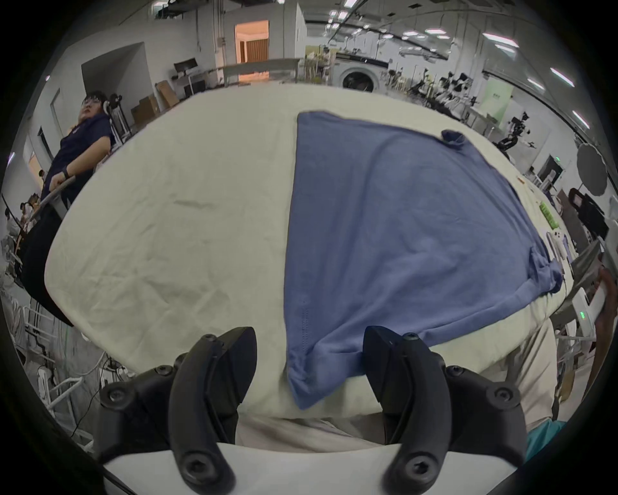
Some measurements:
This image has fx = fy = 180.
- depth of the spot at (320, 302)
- It's about 16.2 centimeters away.
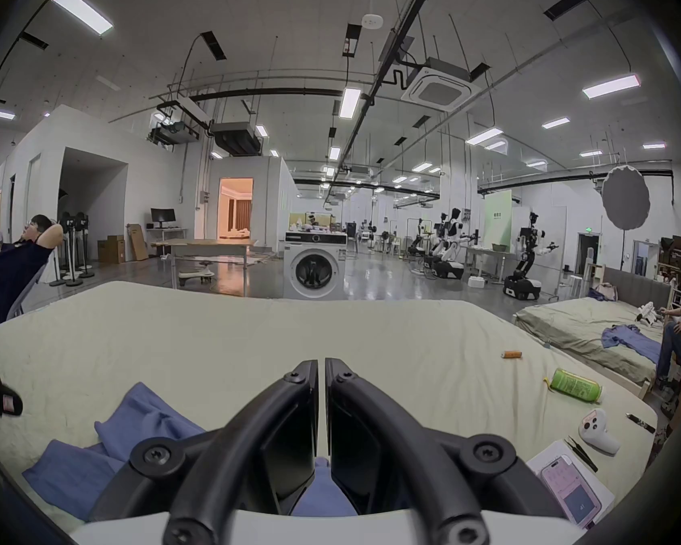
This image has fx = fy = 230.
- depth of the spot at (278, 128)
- It's about 793.1 centimeters away.
